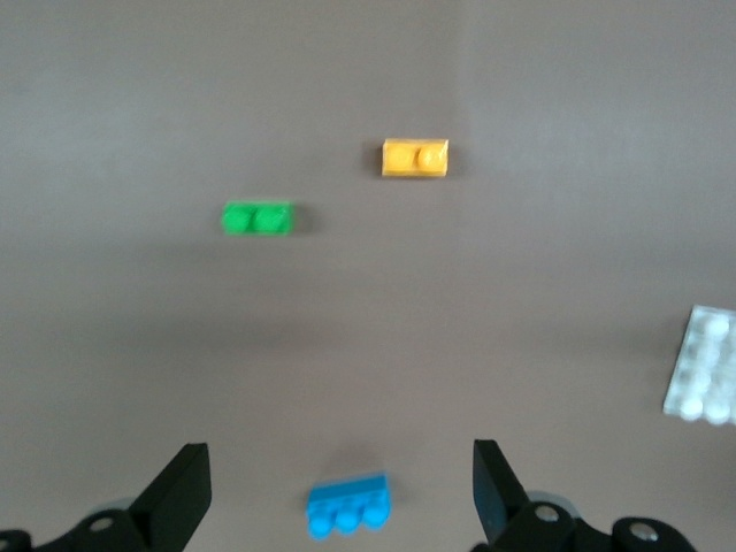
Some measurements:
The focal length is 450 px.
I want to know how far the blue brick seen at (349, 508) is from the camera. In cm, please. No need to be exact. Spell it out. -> Fifty centimetres.
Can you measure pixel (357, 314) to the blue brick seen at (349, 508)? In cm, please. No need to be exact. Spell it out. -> Twenty-two centimetres.
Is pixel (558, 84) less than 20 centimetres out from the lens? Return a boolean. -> False
